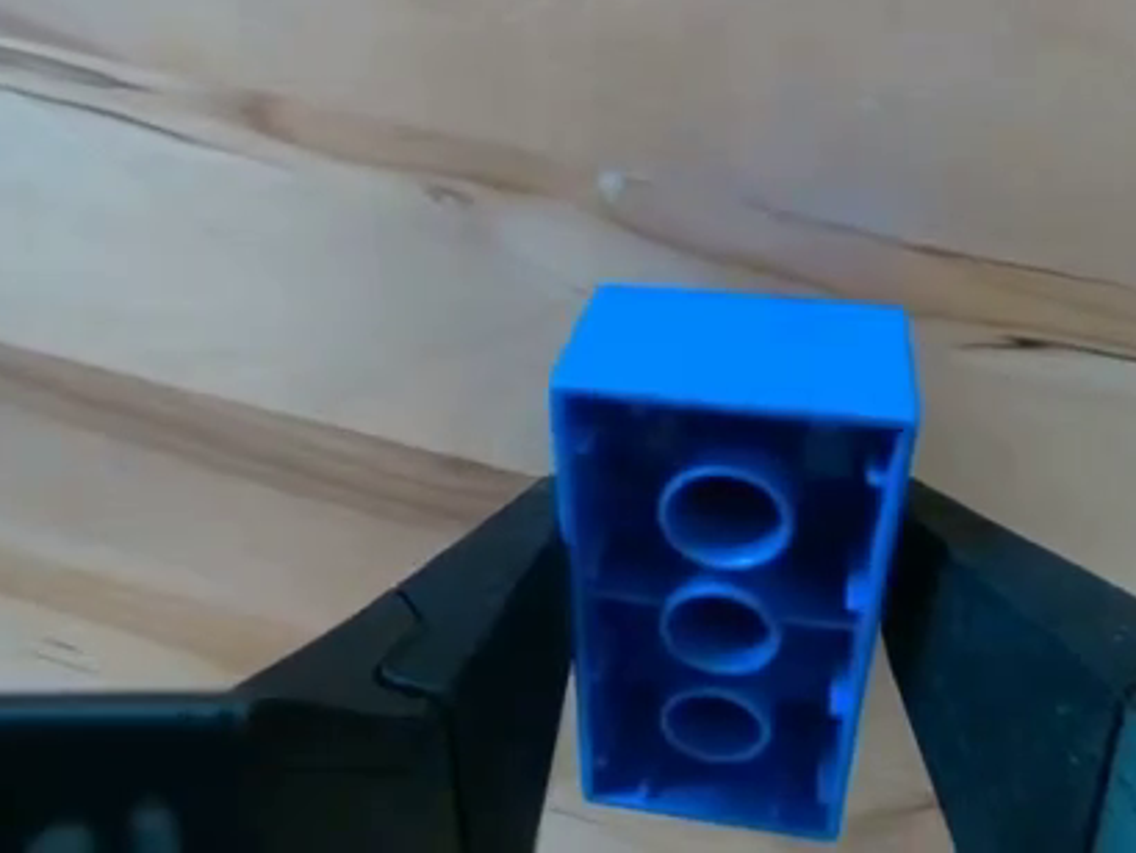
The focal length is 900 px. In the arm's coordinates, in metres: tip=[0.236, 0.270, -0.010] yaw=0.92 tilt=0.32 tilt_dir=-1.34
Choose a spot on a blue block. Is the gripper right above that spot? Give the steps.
Blue block: at (727, 558)
Where the gripper would land: (740, 507)
Error right in the image: about 0.001 m
Error up in the image: about 0.013 m, after correcting for the viewing angle (in raw pixels, the point is below the landing spot)
Image right, in the arm's axes = (cos(yaw), sin(yaw)) = (cos(0.92), sin(0.92)) = (0.606, 0.796)
Image up, in the arm's axes = (-sin(yaw), cos(yaw)) = (-0.796, 0.606)
Move = error right * image right + error up * image up = 0.001 * (0.606, 0.796) + 0.013 * (-0.796, 0.606) = (-0.010, 0.009) m
Target = tip + move = (0.236, 0.270) + (-0.010, 0.009) = (0.226, 0.279) m
Length of the move = sqrt((-0.010)^2 + 0.009^2) = 0.013 m
Lined up (within 0.02 m)? 0.013 < 0.02, so yes
